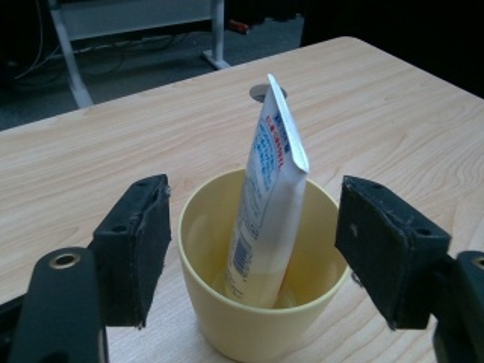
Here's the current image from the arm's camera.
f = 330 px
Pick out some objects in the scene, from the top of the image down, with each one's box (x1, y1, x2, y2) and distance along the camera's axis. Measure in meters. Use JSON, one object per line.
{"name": "red object", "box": [228, 20, 250, 35], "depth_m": 2.082}
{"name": "white tube", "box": [225, 74, 309, 307], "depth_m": 0.145}
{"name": "yellow plastic cup", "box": [178, 169, 348, 361], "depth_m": 0.199}

